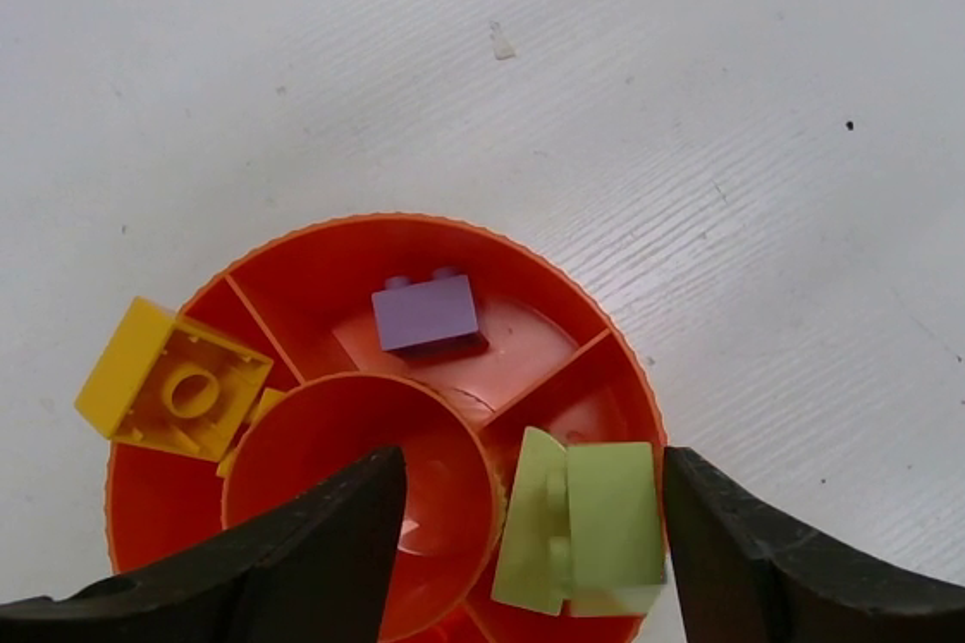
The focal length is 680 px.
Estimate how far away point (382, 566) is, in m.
0.131
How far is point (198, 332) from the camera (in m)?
0.162
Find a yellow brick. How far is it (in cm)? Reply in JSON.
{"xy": [174, 384], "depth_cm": 16.4}
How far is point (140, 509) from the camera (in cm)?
18.0
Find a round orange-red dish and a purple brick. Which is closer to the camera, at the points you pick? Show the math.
Round orange-red dish: pixel (346, 243), depth ≈ 18.7 cm
Purple brick: pixel (427, 315), depth ≈ 21.2 cm
Compare the depths: 18.7 < 21.2
Answer: round orange-red dish
